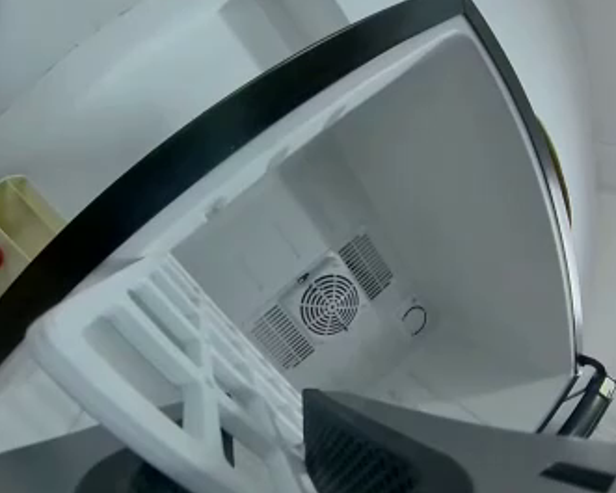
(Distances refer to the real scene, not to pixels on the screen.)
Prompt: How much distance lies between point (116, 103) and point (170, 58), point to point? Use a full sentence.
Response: The actual distance between point (116, 103) and point (170, 58) is close to 13.8 centimetres.

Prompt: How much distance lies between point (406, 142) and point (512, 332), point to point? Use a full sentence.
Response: The actual distance between point (406, 142) and point (512, 332) is close to 24.3 centimetres.

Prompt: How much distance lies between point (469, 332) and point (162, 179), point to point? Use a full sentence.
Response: The actual distance between point (469, 332) and point (162, 179) is close to 40.9 centimetres.

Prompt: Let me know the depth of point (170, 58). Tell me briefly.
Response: The range from the camera to point (170, 58) is 45.0 centimetres.

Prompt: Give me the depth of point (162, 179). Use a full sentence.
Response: The estimated depth of point (162, 179) from the camera is 9.3 centimetres.

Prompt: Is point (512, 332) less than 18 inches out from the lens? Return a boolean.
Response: True

